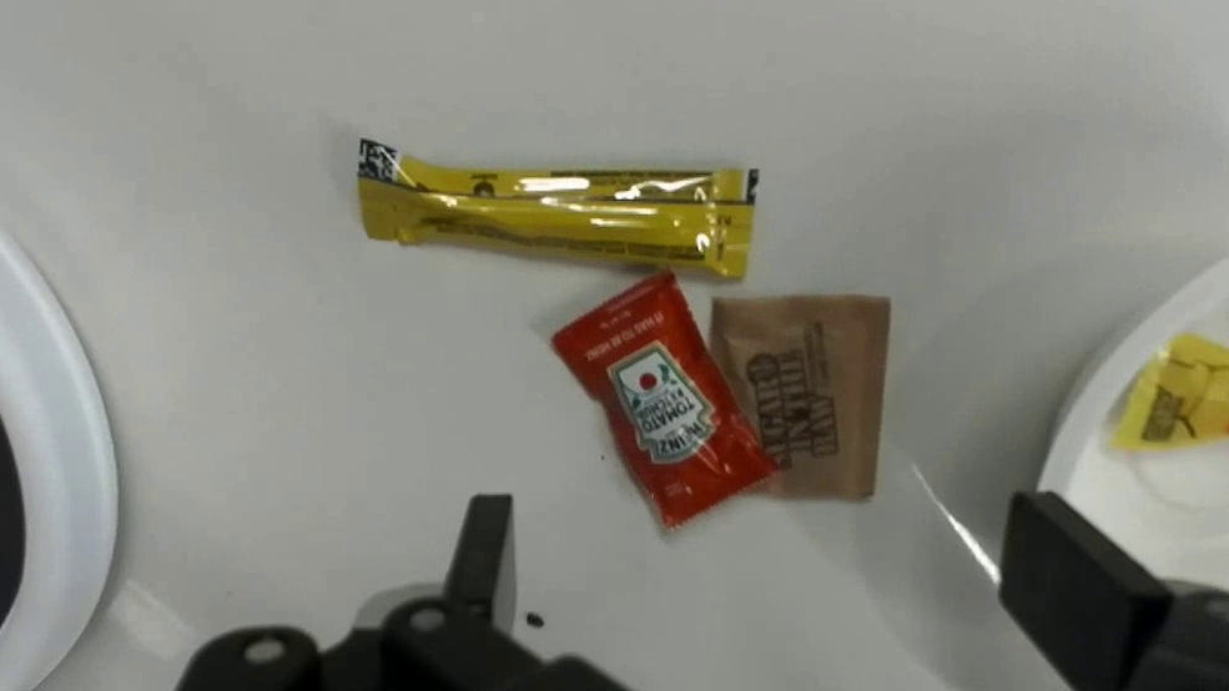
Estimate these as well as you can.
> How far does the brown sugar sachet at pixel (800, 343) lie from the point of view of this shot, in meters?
Approx. 0.262 m.
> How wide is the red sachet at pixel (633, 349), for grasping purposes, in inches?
Approx. 1.4 in.
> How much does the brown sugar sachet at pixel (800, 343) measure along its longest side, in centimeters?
Approx. 6.1 cm.
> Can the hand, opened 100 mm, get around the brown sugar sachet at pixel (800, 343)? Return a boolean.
True
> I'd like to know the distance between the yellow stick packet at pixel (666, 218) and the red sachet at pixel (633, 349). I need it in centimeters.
Approx. 3.8 cm.
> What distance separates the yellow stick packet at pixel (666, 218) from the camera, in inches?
Approx. 9.7 in.
